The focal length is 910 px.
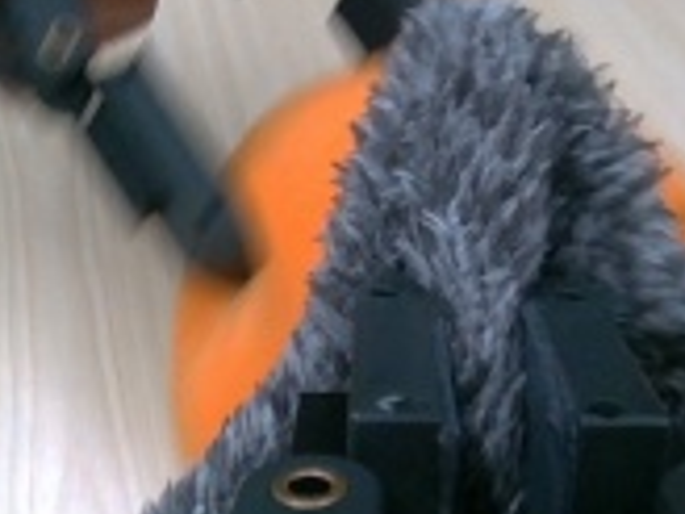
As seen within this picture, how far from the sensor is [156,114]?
0.149 meters

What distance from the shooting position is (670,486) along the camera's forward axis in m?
0.066

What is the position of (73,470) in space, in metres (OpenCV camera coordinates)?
(-0.073, 0.058, 0.250)

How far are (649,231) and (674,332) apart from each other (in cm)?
1.2

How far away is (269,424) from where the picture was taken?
95 mm

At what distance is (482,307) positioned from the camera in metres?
0.093

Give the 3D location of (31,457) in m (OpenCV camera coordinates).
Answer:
(-0.086, 0.056, 0.253)

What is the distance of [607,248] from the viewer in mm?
99

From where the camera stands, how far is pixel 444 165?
0.339 ft

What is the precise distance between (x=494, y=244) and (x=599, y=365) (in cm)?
2.2

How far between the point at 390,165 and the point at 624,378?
0.043 metres

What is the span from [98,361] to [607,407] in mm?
224

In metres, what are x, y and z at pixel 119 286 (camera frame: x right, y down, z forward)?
(-0.071, 0.010, 0.294)

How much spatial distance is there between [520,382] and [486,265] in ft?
0.044

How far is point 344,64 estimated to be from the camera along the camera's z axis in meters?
0.367

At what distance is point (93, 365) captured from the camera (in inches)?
10.76

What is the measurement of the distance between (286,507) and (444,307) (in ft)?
0.115

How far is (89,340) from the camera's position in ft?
0.917
